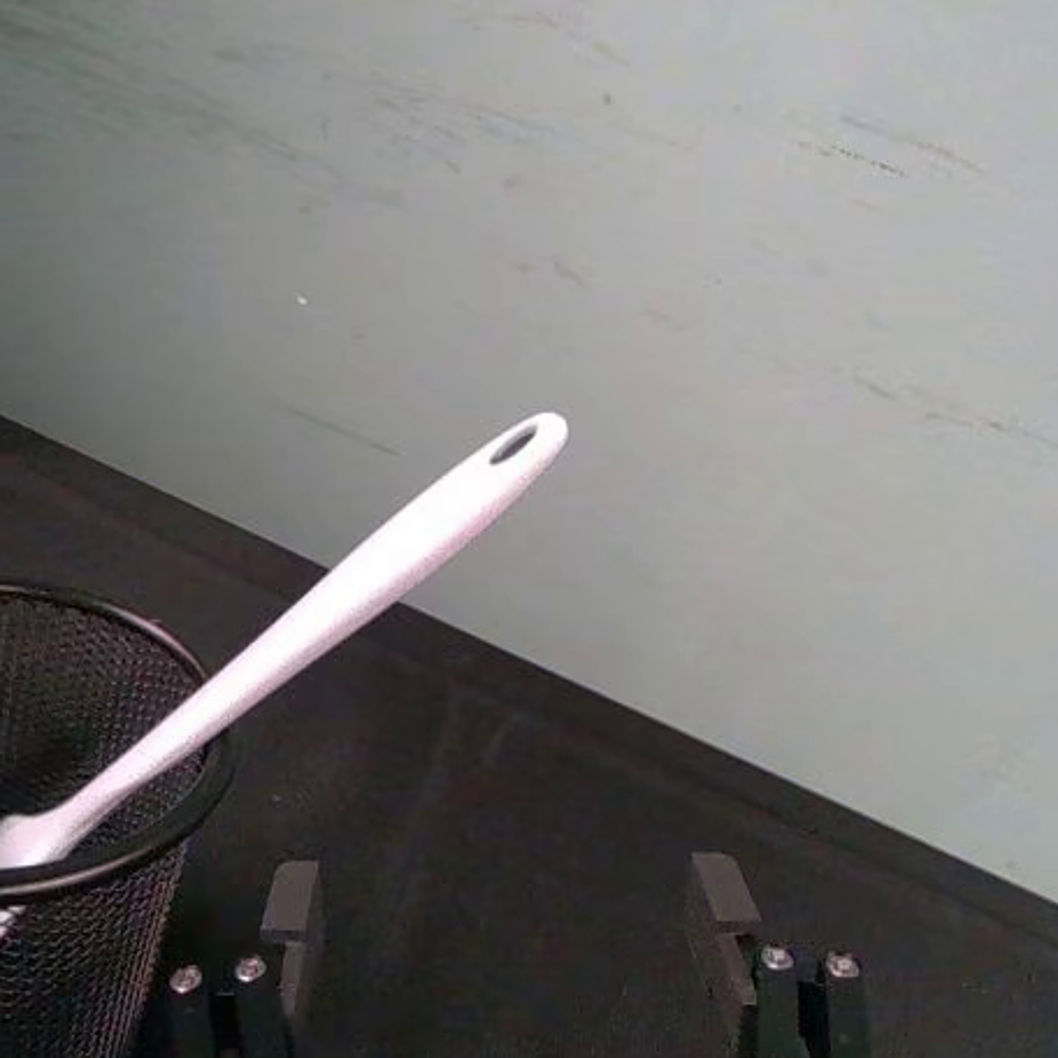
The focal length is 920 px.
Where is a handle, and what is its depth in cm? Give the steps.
Position in the image: (486, 481)
Edges: (61, 825), (564, 422)
Apparent span = sqrt((564 - 61)^2 + (825 - 422)^2) = 645 px
Real span ≈ 13.3 cm
Distance from the camera = focal length * real span / apparent span = 920 * 13.3 / 645 = 19.0 cm
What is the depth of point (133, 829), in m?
0.21
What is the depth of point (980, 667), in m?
0.68
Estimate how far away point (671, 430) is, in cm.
68.9
